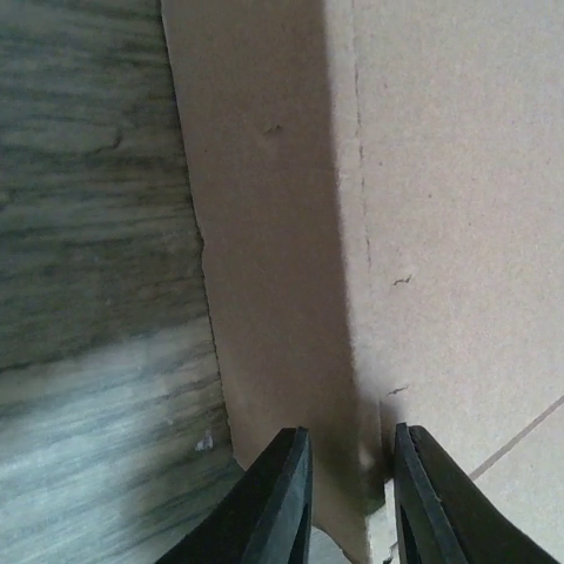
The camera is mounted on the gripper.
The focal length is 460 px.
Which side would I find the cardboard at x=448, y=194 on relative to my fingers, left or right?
I'd say right.
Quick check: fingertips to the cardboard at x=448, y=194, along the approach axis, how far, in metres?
Estimated 0.04 m.
